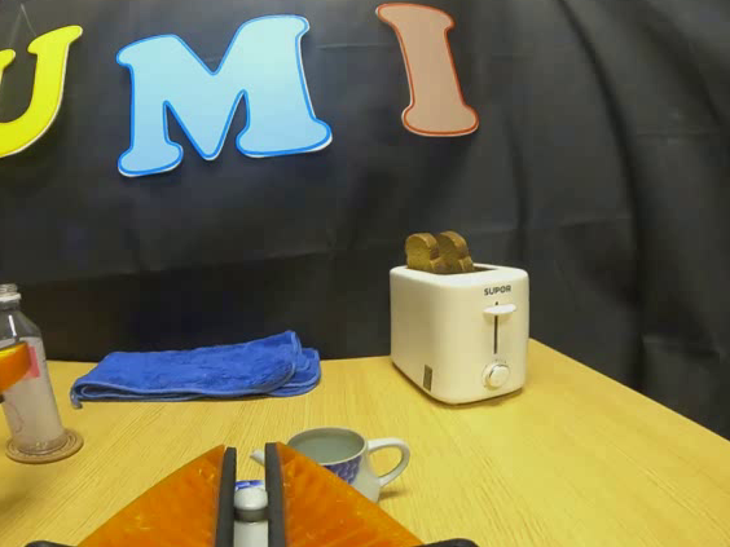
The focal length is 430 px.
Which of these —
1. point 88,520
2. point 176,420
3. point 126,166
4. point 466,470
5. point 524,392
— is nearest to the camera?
point 88,520

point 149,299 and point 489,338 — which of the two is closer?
point 489,338

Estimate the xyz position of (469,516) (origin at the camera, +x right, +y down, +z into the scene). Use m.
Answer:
(0.094, 0.202, 0.257)

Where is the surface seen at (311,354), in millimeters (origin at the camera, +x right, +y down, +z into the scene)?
(-77, 139, 610)

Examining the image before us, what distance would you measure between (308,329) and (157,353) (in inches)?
9.81

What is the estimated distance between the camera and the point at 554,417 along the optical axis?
403 millimetres

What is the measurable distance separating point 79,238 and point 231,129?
12.67 inches

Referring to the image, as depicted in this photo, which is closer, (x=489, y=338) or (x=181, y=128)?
(x=489, y=338)

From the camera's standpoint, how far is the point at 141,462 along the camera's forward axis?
319mm

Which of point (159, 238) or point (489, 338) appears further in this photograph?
point (159, 238)

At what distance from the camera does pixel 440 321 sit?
0.45 m

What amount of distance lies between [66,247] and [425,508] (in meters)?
0.66

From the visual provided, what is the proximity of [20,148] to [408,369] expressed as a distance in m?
0.75

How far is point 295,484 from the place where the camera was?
4.29 inches

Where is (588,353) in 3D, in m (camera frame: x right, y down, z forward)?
(0.423, 0.160, 0.673)

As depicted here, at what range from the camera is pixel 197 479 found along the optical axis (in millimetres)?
104

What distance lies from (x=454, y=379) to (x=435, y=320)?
7.9cm

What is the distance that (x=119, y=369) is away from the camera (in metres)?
0.51

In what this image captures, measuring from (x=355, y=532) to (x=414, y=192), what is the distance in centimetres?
61.2

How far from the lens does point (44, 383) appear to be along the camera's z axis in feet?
0.96

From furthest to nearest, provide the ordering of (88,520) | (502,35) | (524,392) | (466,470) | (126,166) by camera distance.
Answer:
1. (502,35)
2. (126,166)
3. (524,392)
4. (466,470)
5. (88,520)

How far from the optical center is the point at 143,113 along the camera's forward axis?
0.55 metres

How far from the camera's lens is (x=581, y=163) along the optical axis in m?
0.65
